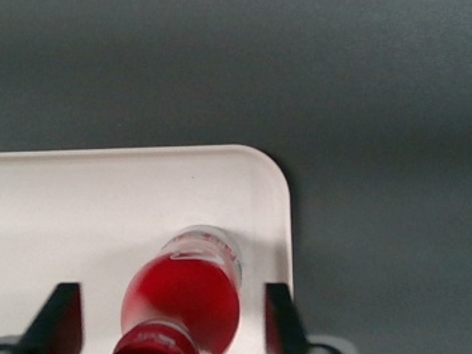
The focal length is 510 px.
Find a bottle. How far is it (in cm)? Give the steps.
Location: (181, 300)
Endpoints: (122, 316), (229, 343)
Apparent size = sqrt((229 - 122)**2 + (343 - 316)**2) = 110 px
Actual size ~ 4.3 cm
Distance = focal length * actual size / apparent size = 510 * 4.3 / 110 = 19.9 cm
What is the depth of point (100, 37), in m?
0.343
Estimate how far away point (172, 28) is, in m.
0.340
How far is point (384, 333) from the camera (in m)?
0.318
